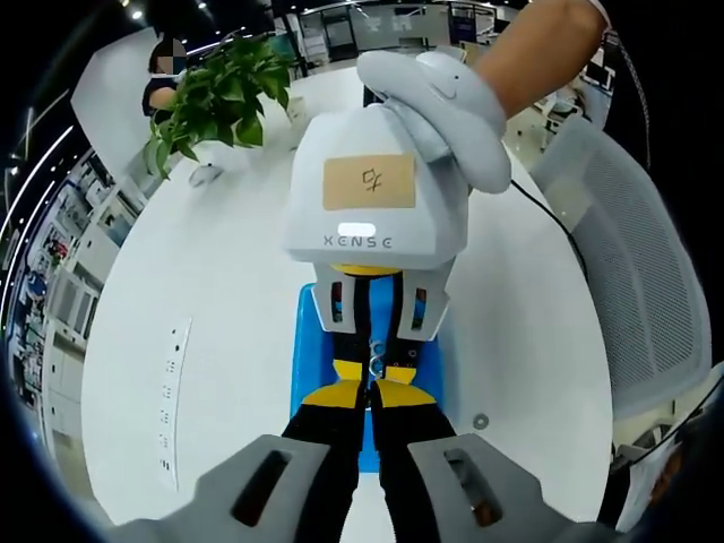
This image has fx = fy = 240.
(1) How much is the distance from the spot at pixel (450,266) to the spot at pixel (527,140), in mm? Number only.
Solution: 2389
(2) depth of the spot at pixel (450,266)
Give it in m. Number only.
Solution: 0.131
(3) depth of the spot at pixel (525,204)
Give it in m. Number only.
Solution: 0.308
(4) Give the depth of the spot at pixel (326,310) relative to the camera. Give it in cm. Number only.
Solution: 15.1
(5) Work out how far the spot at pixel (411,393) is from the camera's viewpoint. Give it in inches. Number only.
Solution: 3.6
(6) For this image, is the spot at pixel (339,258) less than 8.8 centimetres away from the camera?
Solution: Yes.
